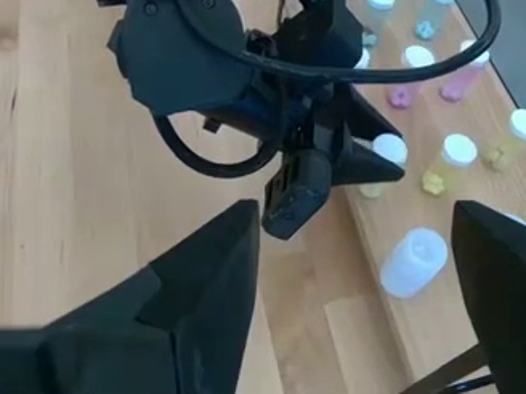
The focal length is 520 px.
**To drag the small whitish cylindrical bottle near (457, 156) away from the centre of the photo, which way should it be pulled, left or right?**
Right

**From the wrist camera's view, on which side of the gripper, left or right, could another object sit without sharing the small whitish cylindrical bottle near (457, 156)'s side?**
Left

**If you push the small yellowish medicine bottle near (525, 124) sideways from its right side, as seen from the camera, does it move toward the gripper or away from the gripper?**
Toward the gripper

